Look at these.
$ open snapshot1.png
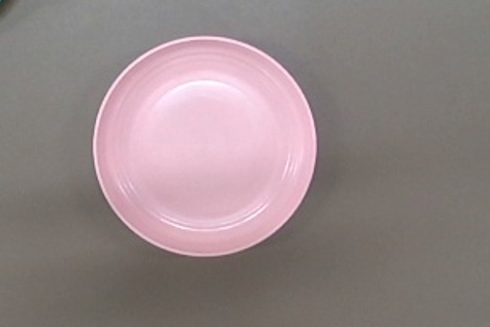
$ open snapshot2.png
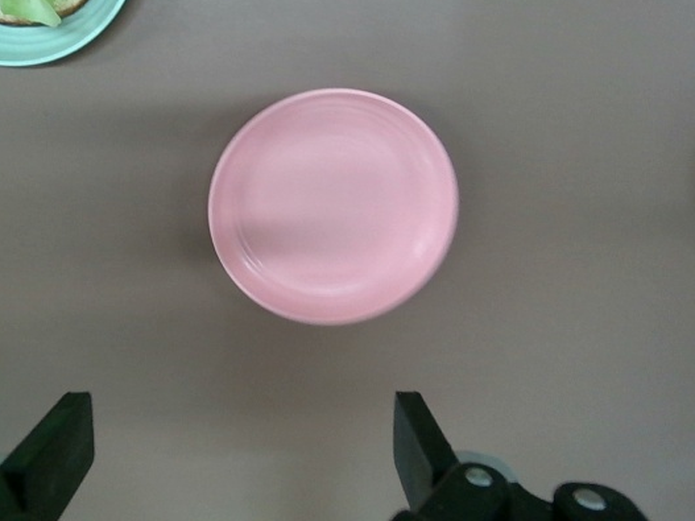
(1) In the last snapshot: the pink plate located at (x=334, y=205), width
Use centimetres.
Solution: Somewhere near 19.9 cm.
